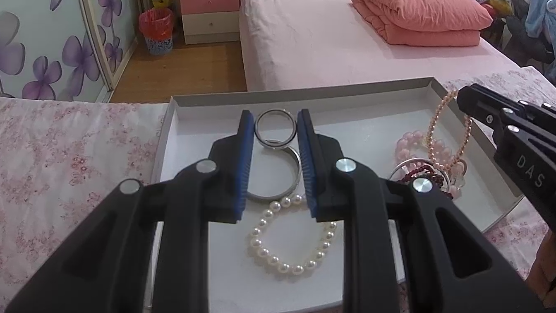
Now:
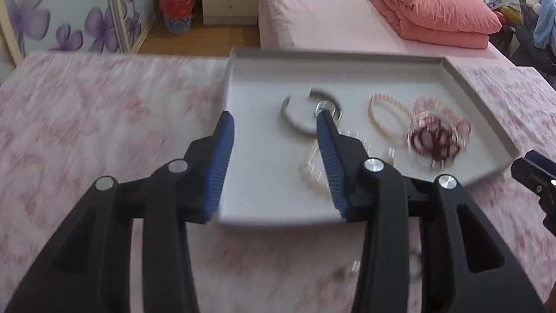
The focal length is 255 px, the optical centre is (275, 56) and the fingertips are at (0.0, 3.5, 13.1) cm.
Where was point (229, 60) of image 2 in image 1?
[171, 109]
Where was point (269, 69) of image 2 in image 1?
[218, 115]
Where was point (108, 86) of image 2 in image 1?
[58, 139]
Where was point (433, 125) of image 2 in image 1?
[421, 170]
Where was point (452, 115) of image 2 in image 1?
[444, 152]
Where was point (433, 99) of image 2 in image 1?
[421, 134]
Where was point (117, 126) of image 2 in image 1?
[64, 185]
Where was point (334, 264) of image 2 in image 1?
out of view
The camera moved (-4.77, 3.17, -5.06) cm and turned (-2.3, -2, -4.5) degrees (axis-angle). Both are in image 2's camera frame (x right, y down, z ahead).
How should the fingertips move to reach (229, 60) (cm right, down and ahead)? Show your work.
Match in image 1: (171, 109)
Lens distortion: too large to triangulate
Estimated depth ≈ 29.2 cm
Right of the camera = (x - centre x) × depth / focal length = (229 - 275) × 29.2 / 255 = -5.3 cm
Down from the camera = (y - centre y) × depth / focal length = (60 - 56) × 29.2 / 255 = 0.5 cm
Offset = (right, down, depth) - fingertips = (-5.3, 0.5, 29.2) - (0.0, 3.5, 13.1) = (-5.3, -3.0, 16.1) cm
Between the fingers? no
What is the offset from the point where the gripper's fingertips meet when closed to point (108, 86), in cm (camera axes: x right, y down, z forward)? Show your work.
Match in image 1: (58, 139)
Lens distortion: too large to triangulate
Estimated depth ≈ 27.0 cm
Right of the camera ≈ -21.1 cm
Down from the camera ≈ 3.8 cm
Offset = (right, down, depth) - fingertips = (-21.1, 3.8, 27.0) - (0.0, 3.5, 13.1) = (-21.1, 0.3, 13.9) cm
Between the fingers? no
